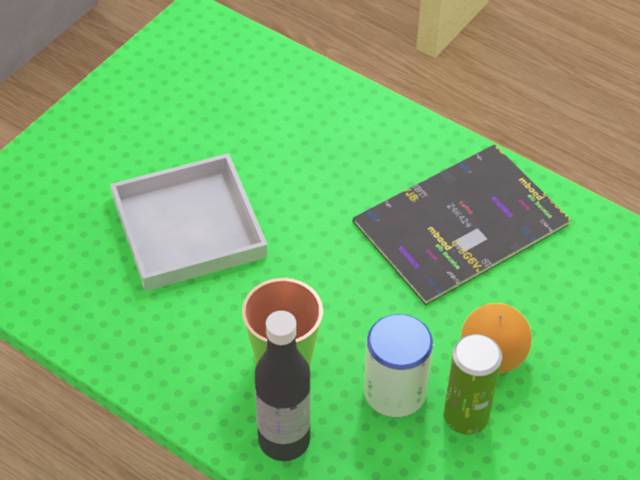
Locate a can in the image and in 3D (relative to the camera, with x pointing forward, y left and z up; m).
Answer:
(472, 384), at (1.449, -0.165, -0.156)

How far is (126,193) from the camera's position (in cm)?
174.9

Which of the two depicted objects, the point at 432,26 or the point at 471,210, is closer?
the point at 471,210

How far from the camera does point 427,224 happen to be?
5.631 ft

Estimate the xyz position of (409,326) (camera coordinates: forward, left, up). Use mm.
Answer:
(1498, -100, -97)

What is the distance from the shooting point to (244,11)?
3.337m

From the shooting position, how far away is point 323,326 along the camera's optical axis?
5.348 ft

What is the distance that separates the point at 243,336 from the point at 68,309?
0.219 meters

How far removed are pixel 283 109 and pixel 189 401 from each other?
0.480 m

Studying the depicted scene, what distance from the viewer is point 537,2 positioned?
3.365m

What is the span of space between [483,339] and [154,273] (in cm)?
42.9

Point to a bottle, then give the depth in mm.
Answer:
(282, 392), 1404 mm

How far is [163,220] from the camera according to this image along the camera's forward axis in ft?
5.665

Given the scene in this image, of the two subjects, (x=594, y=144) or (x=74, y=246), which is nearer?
(x=74, y=246)

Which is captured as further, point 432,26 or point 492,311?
point 432,26

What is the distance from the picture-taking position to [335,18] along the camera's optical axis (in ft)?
10.904

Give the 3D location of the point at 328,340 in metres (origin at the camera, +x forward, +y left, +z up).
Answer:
(1.617, -0.010, -0.121)

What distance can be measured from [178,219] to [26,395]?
1.053m

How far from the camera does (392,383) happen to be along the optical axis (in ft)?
4.892
